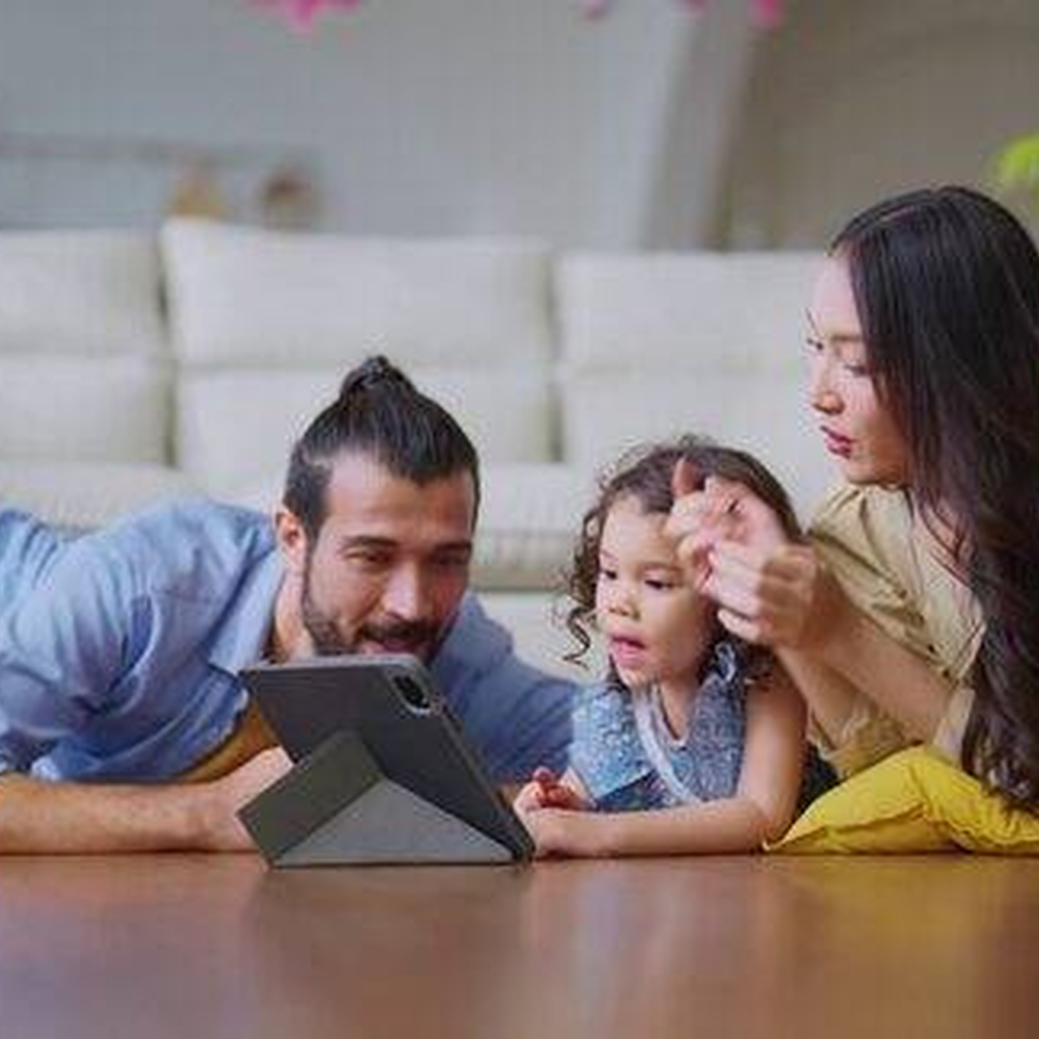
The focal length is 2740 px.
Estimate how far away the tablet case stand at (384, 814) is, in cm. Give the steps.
Endpoints: (259, 852), (508, 848)
True size ≈ 20.1 cm
Size in the image = sqrt((508 - 259)^2 + (852 - 848)^2) = 249 px
Distance from the camera = focal length * true size / size in the image = 2740 * 20.1 / 249 = 221.2 cm
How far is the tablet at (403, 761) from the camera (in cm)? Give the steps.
Endpoints: (238, 817), (518, 817)
True size ≈ 21.9 cm
Size in the image = 518 - 238 = 280 px
Distance from the camera = focal length * true size / size in the image = 2740 * 21.9 / 280 = 214.3 cm
